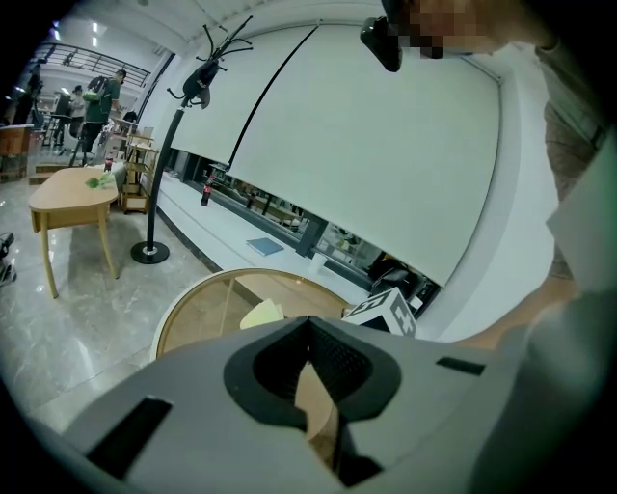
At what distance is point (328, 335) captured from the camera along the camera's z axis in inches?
3.12

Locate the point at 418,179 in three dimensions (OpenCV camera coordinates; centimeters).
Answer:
(60.7, -36.5, 64.2)

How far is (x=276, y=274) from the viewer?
0.547m

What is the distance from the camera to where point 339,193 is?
788mm

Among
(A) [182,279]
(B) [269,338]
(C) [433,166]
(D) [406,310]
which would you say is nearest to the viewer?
(B) [269,338]

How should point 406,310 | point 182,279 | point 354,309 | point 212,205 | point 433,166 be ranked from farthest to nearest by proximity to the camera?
1. point 212,205
2. point 182,279
3. point 433,166
4. point 354,309
5. point 406,310

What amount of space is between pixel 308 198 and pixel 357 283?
63.8cm

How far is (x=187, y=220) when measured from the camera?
0.985m

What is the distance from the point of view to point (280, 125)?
0.831 m

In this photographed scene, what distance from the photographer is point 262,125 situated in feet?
2.849

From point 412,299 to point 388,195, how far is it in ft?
1.834

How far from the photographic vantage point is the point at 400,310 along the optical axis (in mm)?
139

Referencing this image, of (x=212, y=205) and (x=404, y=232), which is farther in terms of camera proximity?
(x=212, y=205)

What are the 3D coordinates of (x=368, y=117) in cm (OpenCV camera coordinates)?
(36.1, -76.7, 65.6)

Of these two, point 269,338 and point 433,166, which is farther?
point 433,166

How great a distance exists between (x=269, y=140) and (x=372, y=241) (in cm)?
96.0

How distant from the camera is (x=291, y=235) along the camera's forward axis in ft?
3.645

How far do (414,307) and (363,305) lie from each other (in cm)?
66.3

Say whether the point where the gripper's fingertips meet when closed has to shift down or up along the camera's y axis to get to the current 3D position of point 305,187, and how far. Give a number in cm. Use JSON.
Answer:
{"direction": "up", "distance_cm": 41.1}

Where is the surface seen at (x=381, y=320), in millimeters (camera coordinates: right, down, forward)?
(71, 72, 123)

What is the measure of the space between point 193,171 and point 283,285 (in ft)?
6.222

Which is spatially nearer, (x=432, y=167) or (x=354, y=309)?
(x=354, y=309)

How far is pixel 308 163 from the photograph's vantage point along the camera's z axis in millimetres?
817

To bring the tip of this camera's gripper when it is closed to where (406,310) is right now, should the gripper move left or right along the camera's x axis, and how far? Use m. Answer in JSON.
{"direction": "right", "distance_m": 0.112}

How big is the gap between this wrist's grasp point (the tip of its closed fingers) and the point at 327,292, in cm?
49.1

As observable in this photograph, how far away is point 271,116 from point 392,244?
1199 mm

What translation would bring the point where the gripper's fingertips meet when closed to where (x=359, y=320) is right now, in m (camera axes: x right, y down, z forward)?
(0.047, 0.026, 0.031)
